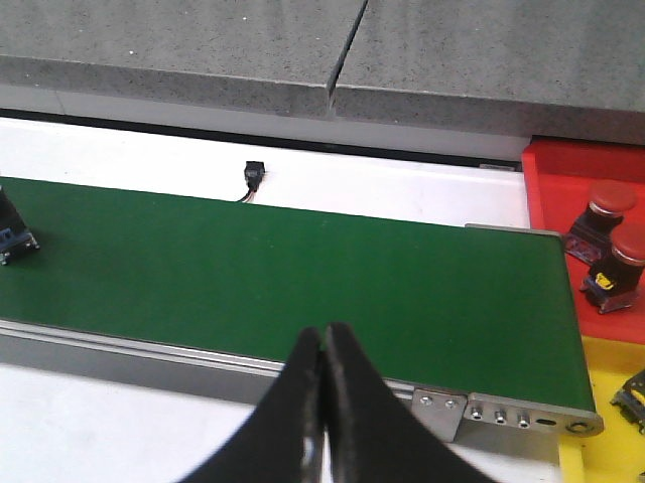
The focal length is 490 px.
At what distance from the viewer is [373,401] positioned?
0.079m

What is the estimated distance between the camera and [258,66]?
0.562 meters

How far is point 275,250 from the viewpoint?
0.401 meters

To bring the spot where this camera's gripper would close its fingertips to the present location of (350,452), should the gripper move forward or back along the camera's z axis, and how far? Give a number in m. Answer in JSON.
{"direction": "back", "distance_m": 0.050}

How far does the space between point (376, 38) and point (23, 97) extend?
46.3cm

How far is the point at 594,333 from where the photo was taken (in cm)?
38.4

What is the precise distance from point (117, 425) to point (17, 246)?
0.533 feet

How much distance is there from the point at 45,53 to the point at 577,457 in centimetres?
66.8

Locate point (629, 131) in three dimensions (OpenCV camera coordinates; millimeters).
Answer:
(307, -98, 497)

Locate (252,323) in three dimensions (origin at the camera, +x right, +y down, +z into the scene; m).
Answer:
(-0.048, 0.067, 0.354)

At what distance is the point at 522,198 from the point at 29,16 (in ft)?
2.219

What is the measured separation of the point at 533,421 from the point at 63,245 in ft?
1.229

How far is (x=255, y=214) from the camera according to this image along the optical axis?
43.0cm

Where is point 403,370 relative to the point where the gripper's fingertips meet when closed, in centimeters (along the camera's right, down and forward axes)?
(5.2, 6.0, 20.9)

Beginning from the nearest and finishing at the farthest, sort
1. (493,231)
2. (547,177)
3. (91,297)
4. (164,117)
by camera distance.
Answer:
(91,297)
(493,231)
(547,177)
(164,117)

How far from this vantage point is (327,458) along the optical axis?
9.4cm

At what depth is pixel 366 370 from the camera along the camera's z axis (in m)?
0.090

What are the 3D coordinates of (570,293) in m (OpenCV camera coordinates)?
(0.185, 0.047, 0.368)

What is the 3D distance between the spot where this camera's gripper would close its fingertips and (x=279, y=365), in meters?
0.226

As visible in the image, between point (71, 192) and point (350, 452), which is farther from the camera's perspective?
point (71, 192)

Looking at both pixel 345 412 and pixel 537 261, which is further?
pixel 537 261

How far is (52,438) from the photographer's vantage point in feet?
1.220

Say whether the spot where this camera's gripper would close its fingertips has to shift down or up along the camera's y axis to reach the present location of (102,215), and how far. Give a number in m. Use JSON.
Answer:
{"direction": "up", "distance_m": 0.044}

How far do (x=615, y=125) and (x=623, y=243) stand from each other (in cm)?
16.8

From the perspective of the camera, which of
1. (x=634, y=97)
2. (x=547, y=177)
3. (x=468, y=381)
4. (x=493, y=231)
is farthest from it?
(x=547, y=177)

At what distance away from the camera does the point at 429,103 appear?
52.0 cm

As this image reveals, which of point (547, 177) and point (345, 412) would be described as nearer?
point (345, 412)
